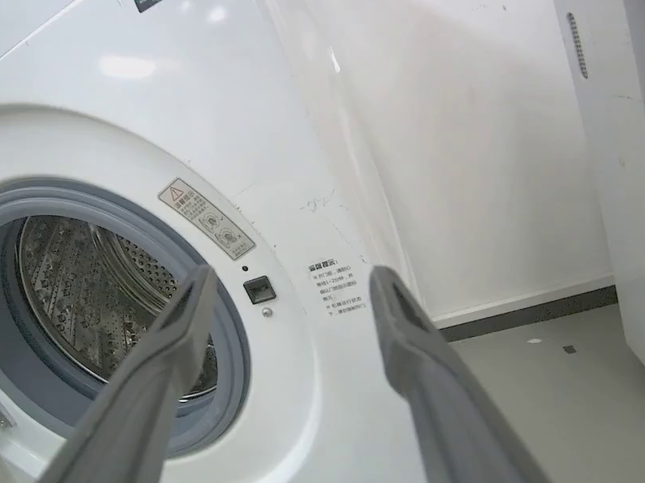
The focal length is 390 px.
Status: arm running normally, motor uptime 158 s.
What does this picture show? A gripper with two grey fingers is held in front of a white front-loading washing machine with its drum exposed, beside a white wall and a grey floor.
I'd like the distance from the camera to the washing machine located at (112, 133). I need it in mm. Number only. 291
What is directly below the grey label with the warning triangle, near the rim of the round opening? A small dark square latch slot is just below the label.
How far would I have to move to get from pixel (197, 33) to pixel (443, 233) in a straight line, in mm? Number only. 661
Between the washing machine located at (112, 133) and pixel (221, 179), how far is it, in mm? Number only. 99
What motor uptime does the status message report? 158 s
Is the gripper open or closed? It is open.
